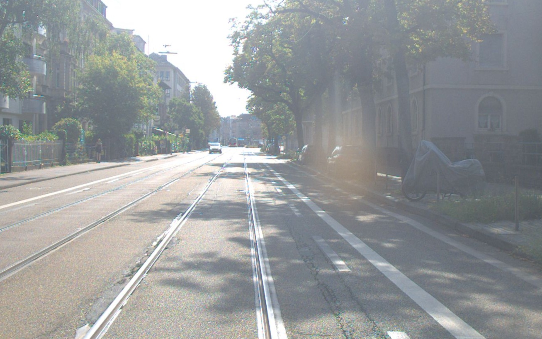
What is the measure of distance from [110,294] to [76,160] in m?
38.8

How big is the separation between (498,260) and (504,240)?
158cm

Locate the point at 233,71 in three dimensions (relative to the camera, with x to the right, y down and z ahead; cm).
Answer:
(-317, -777, 5579)

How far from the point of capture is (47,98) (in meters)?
56.3

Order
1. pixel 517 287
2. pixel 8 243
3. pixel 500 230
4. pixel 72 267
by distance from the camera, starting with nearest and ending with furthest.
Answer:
pixel 517 287 < pixel 72 267 < pixel 8 243 < pixel 500 230

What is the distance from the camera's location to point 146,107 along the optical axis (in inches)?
2552

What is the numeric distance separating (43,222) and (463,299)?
8685 mm

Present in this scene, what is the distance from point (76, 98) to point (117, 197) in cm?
4212

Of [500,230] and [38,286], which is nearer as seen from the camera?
[38,286]

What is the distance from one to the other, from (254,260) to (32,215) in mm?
7256

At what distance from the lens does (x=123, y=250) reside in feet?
31.1

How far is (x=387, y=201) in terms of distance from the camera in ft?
62.5

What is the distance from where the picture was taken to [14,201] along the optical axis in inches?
689

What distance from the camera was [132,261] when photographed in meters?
8.71

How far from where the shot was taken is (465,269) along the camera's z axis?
8.54 m

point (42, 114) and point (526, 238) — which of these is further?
point (42, 114)

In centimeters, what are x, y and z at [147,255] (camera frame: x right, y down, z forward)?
(-166, 111, 911)

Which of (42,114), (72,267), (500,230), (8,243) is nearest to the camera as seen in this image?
(72,267)

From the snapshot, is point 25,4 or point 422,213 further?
point 25,4

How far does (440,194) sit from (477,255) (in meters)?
6.94

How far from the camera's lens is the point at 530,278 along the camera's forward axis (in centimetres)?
814

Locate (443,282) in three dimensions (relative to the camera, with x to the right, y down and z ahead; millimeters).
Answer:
(1959, 1222, 7682)

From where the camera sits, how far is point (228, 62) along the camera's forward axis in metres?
55.9
